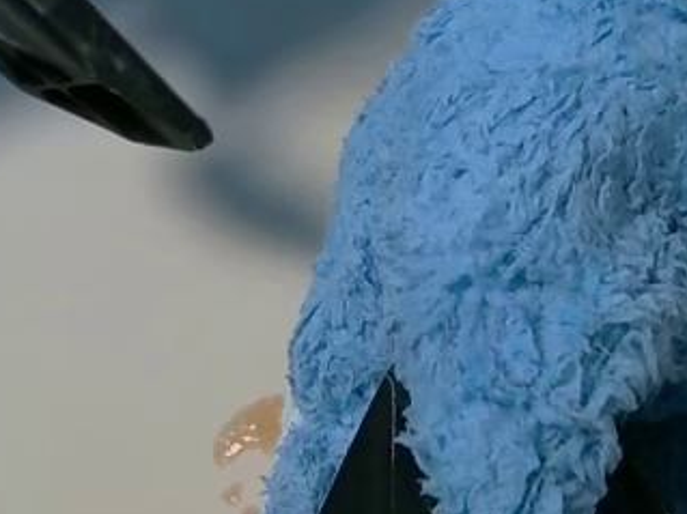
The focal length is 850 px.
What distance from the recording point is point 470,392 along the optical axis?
0.083m

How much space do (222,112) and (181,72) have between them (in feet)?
0.084

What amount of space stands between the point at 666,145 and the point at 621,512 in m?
0.039

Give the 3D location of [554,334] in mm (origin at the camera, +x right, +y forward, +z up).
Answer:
(21, 81, -8)

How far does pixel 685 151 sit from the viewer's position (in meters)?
0.088

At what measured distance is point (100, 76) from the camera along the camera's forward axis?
0.139 meters

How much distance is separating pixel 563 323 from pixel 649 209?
17 millimetres

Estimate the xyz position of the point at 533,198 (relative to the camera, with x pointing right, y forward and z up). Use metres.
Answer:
(0.019, 0.086, 0.006)

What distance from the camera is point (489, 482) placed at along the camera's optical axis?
0.255 ft

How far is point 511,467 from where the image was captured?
0.078 meters

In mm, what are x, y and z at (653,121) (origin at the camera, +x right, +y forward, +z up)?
(32, 87, 14)

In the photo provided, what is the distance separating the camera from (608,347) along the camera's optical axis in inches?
3.16

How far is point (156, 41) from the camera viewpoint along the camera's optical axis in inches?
9.90

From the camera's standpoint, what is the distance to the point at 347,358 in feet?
0.351

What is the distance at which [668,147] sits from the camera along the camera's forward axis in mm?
88

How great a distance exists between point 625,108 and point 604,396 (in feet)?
0.099

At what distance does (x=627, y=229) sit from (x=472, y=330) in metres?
0.019
